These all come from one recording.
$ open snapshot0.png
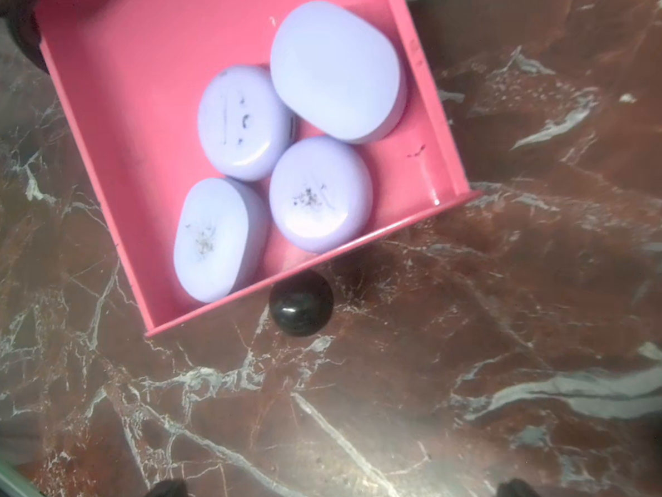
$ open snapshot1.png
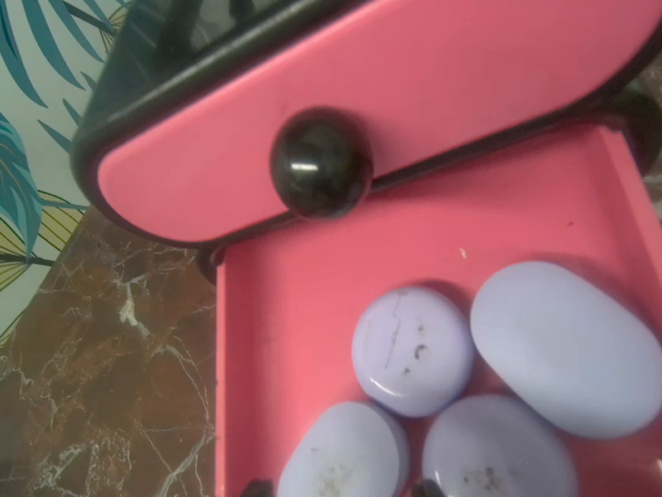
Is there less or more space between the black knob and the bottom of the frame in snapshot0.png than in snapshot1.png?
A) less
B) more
A
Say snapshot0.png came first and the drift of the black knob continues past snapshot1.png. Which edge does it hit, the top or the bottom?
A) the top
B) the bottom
A
